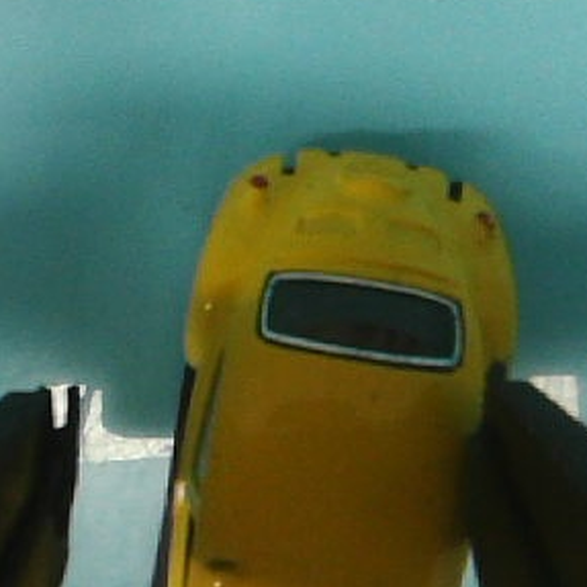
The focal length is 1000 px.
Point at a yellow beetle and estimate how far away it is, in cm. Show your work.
Position in the image: (350, 326)
Endpoints: (176, 441), (457, 485)
Size in pixels = sqrt((457 - 176)^2 + (485 - 441)^2) = 284 px
Actual size: about 3.4 cm
Depth = focal length * actual size / size in pixels = 1000 * 3.4 / 284 = 12.0 cm
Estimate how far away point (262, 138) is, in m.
0.162
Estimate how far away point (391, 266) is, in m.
0.126
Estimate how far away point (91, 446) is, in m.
0.167
